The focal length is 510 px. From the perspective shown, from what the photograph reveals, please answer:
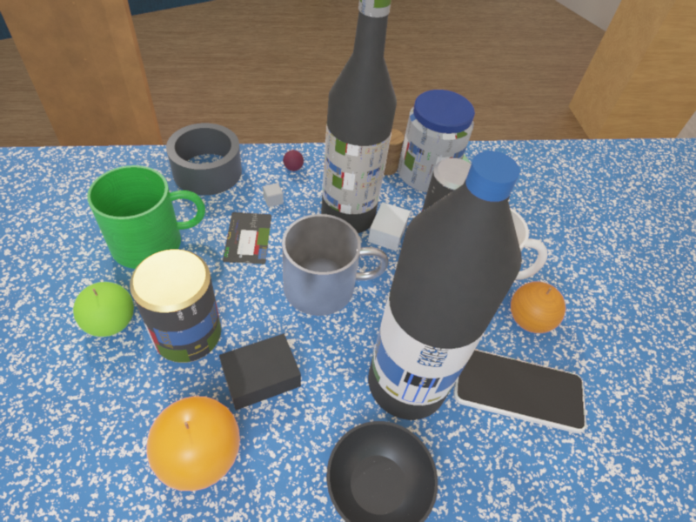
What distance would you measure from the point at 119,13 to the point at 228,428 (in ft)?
4.723

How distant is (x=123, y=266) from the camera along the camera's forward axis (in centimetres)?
62.4

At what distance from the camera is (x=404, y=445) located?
1.645 feet

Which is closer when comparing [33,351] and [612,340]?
[33,351]

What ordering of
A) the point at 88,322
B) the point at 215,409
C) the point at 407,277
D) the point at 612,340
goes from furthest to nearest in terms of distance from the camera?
the point at 612,340 → the point at 88,322 → the point at 215,409 → the point at 407,277

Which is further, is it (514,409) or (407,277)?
(514,409)

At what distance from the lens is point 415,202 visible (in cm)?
73.6

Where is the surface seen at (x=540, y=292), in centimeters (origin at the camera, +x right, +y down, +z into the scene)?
(22.0, 3.6, 58.3)

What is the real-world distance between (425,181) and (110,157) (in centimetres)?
45.5

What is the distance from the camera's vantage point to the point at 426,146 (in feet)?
2.242

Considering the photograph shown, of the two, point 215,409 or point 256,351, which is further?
point 256,351

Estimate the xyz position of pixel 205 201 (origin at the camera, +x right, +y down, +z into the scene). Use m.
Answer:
(-0.195, -0.082, 0.702)

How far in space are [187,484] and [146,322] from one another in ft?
0.514

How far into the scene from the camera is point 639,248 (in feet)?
2.357

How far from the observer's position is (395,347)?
0.447 m

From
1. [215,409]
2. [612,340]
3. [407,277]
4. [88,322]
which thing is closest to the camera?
[407,277]

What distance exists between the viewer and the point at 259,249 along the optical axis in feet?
2.157

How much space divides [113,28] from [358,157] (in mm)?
1283

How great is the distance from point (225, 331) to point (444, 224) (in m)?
0.329

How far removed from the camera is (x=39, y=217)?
66.0cm

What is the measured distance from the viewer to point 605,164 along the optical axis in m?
0.827

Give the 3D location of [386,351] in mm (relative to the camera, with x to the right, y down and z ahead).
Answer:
(35, 82, 467)

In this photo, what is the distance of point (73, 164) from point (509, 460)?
0.679 meters
